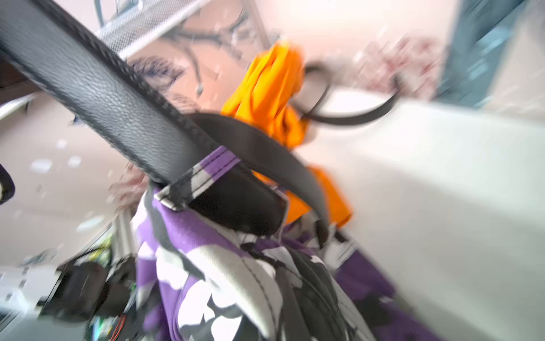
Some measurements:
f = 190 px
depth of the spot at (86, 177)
around 56.3 cm

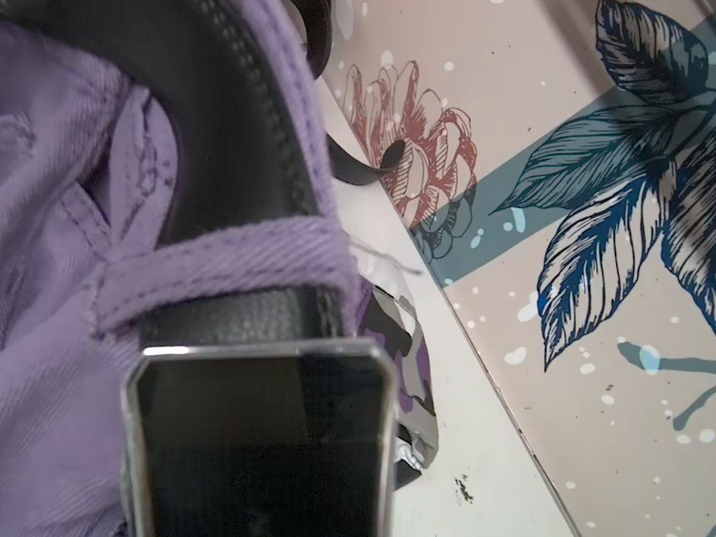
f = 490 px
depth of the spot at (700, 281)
around 56.3 cm

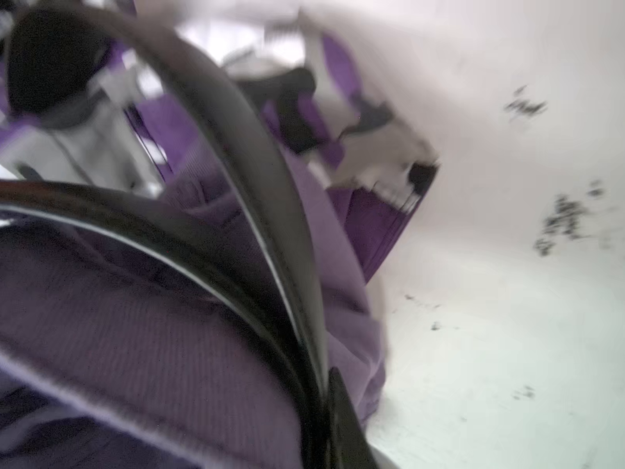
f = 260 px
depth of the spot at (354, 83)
around 17.3 cm

